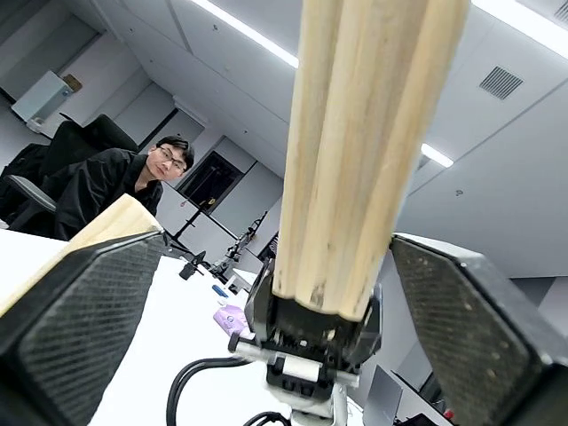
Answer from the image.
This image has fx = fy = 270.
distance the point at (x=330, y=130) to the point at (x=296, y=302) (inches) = 3
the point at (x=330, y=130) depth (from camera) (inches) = 3
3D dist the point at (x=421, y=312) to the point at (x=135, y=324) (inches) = 3
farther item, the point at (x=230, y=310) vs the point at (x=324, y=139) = point at (x=230, y=310)
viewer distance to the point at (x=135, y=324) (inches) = 3
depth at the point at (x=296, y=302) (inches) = 5
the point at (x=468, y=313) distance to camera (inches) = 2
